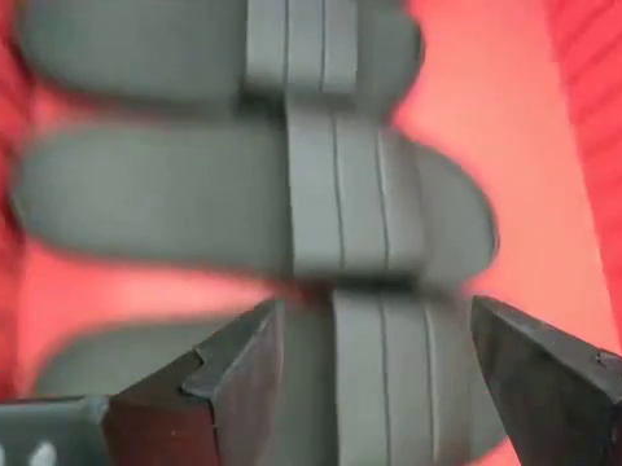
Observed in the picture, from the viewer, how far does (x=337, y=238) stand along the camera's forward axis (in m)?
0.22

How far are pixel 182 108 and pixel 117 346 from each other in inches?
5.58

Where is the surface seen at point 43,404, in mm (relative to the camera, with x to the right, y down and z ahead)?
(-23, 15, 37)

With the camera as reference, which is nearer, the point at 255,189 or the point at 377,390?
the point at 377,390

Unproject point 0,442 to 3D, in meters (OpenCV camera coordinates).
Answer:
(-0.026, 0.018, 0.037)

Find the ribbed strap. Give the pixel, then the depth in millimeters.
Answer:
[369,260], 223 millimeters

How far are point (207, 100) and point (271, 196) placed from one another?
0.07 metres

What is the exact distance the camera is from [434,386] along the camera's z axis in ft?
0.70

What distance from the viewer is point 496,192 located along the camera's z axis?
0.30 metres

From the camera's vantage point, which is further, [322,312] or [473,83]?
[473,83]

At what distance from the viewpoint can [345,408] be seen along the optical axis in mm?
201

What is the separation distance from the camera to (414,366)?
0.695 feet

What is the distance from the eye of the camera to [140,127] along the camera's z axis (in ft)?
0.83

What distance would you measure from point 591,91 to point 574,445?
1.075 feet

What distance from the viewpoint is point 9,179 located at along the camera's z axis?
235 millimetres

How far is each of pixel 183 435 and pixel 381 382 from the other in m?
0.17

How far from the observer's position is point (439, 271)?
0.26 metres
